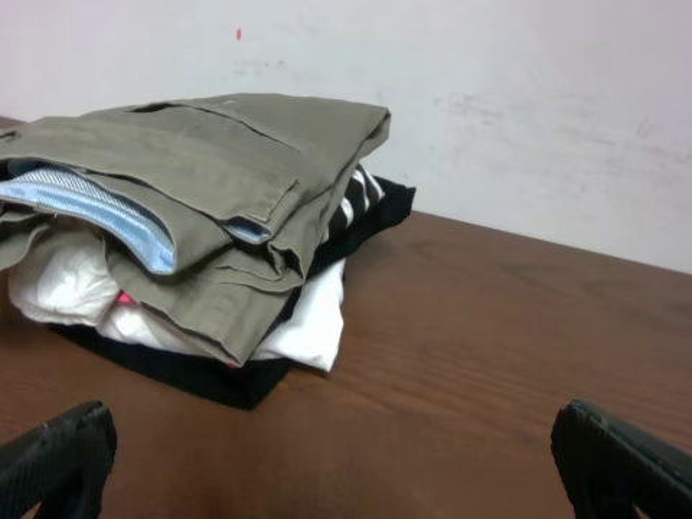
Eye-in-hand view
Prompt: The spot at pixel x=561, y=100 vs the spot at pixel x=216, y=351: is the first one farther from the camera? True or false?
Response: true

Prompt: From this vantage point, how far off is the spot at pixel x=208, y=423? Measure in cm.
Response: 28.5cm

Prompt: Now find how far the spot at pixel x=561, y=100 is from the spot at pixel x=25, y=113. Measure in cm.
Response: 67.8cm

